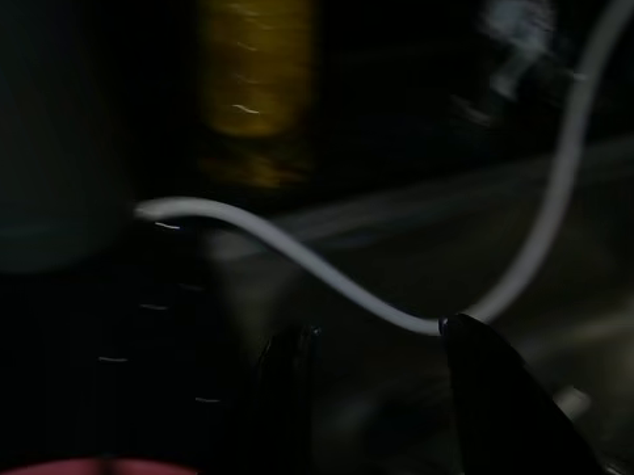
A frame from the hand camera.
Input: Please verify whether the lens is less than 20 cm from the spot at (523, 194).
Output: no
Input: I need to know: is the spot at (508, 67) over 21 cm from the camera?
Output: yes
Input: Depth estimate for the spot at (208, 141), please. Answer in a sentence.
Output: Its depth is about 36.8 cm.
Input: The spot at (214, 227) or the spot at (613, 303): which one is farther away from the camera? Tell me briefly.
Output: Probably the spot at (613, 303).
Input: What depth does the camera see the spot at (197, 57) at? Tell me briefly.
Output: Approximately 33.8 cm.
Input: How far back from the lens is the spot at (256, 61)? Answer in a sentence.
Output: It's roughly 33.6 cm from the lens.
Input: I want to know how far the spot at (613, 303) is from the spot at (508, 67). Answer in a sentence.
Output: I'd say 28.2 cm.
